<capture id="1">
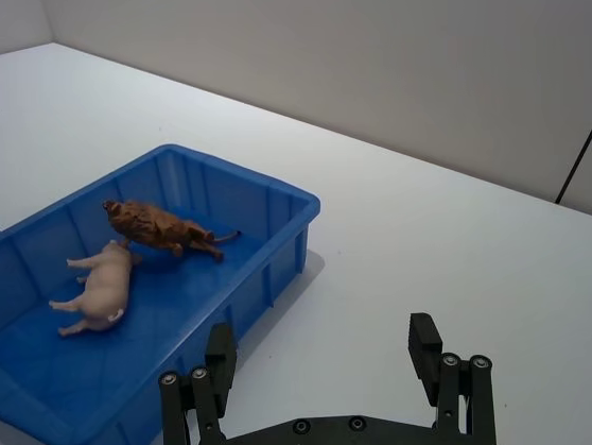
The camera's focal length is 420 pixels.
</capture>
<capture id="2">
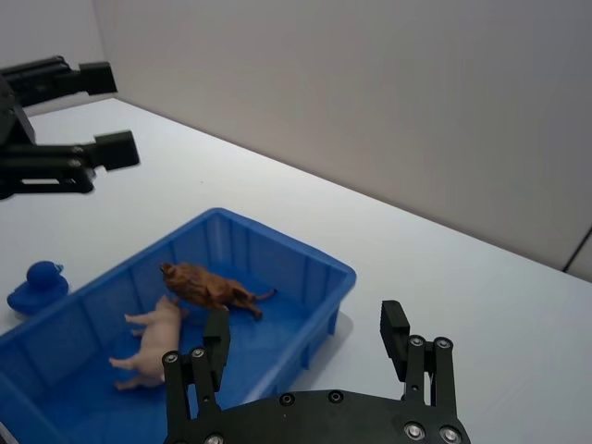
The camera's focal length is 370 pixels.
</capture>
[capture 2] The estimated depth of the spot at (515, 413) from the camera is 306 millimetres.
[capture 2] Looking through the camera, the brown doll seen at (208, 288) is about 328 millimetres away.
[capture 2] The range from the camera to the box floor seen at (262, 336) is 351 millimetres.
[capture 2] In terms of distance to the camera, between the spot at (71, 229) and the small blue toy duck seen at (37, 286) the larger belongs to the spot at (71, 229).
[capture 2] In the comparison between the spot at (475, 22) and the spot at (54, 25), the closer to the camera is the spot at (475, 22).
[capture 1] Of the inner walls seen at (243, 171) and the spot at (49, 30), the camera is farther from the spot at (49, 30).
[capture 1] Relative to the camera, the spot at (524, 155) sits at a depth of 479 millimetres.
